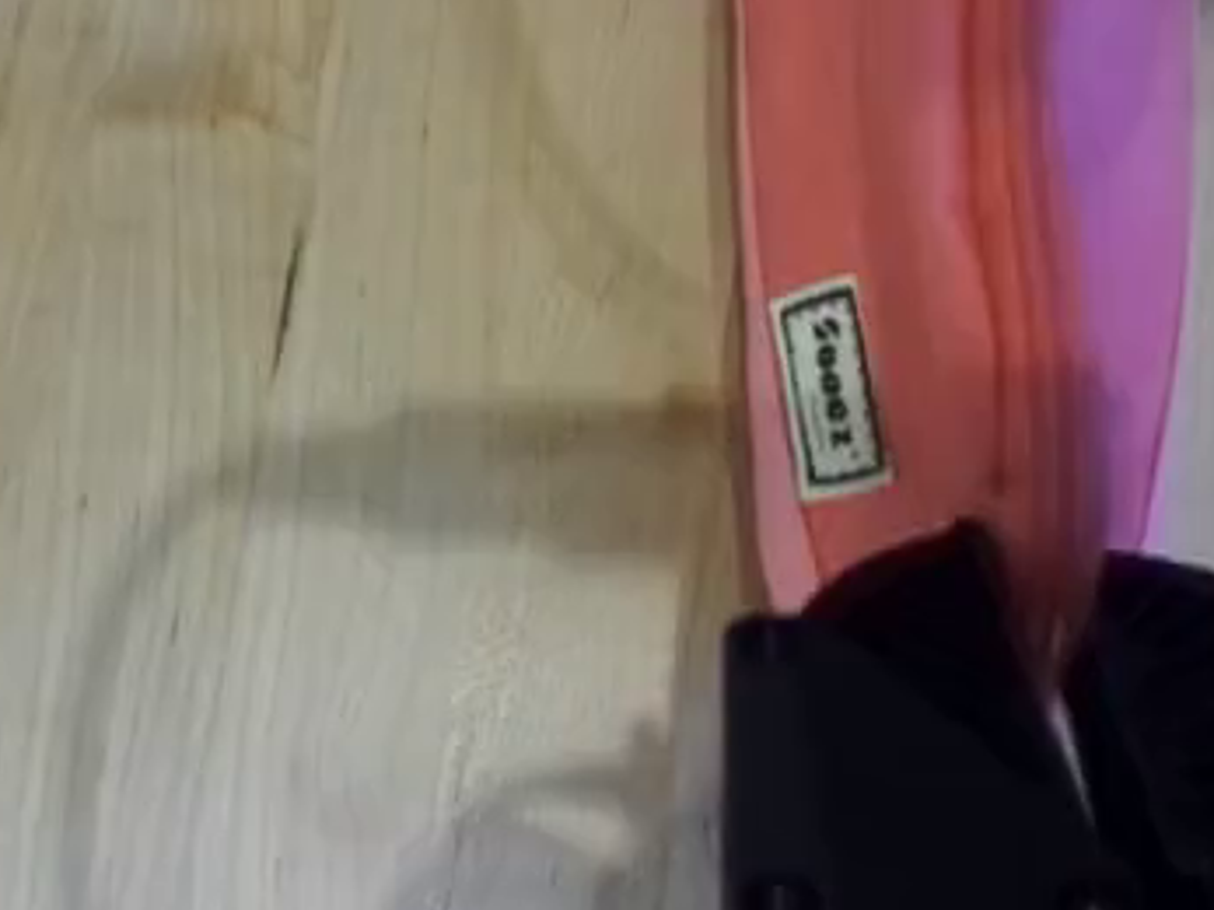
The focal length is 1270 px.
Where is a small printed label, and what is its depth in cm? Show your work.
Location: (820, 327)
Edges: (807, 288), (847, 491)
Span in pixels = sqrt((847 - 807)^2 + (491 - 288)^2) = 207 px
Real span: about 3.6 cm
Distance from the camera = focal length * real span / span in pixels = 1270 * 3.6 / 207 = 22.1 cm
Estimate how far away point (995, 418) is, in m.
0.19
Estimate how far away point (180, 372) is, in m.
0.26
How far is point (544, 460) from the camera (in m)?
0.26
